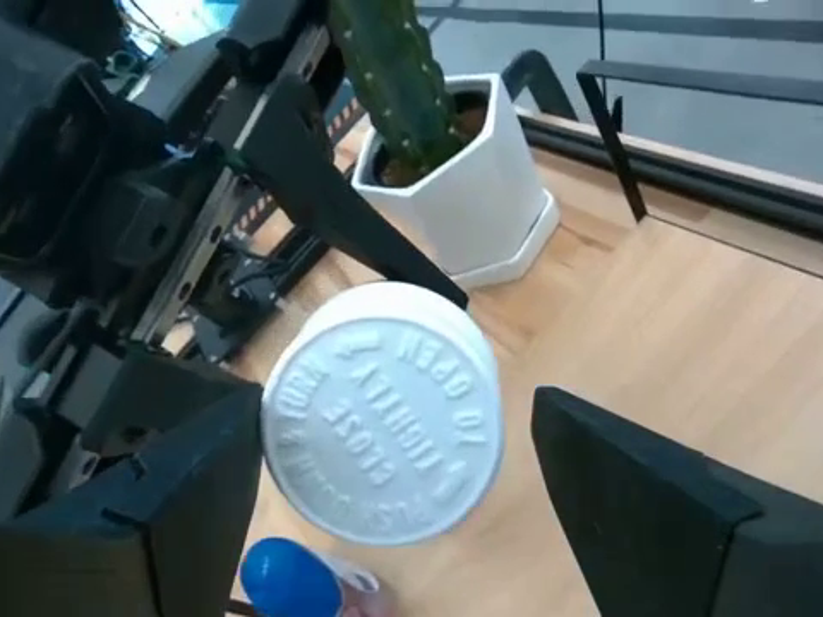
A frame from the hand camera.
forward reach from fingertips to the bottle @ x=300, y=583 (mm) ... 135
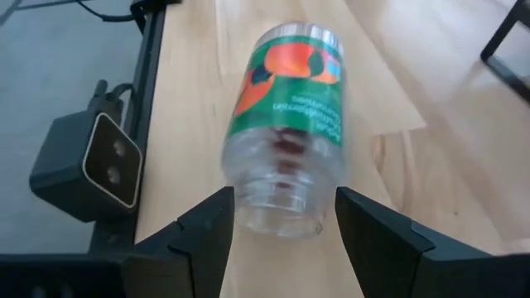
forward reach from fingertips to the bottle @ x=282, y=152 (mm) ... 13
